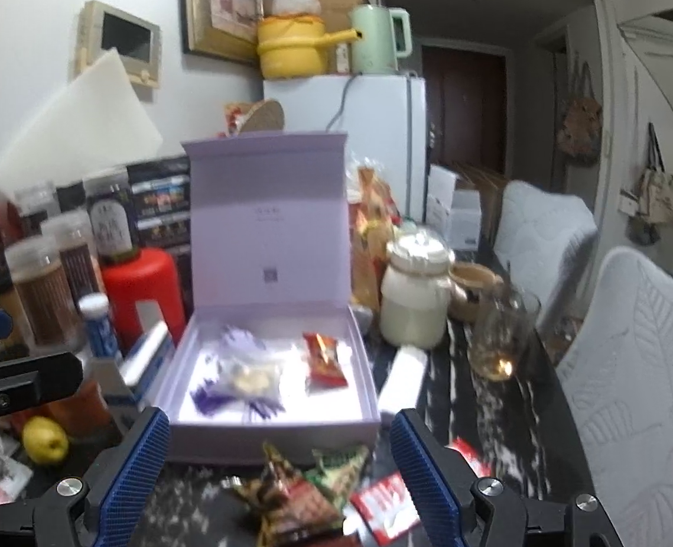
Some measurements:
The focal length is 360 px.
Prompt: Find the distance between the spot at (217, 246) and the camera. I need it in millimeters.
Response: In camera coordinates, the spot at (217, 246) has a depth of 489 mm.

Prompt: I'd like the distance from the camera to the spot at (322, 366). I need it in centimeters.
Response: The spot at (322, 366) is at a depth of 41.9 cm.

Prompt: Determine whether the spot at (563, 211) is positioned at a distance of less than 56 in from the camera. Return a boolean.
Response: true

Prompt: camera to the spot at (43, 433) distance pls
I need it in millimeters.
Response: From the viewpoint of this photo, the spot at (43, 433) is 257 mm away.

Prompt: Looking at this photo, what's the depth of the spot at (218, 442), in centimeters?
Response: Relative to the camera, the spot at (218, 442) sits at a depth of 30.3 cm.

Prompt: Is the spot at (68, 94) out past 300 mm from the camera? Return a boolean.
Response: true

